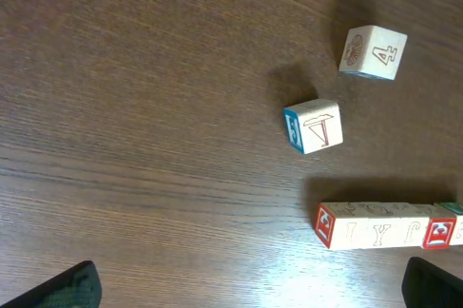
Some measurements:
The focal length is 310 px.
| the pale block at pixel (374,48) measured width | 40 millimeters |
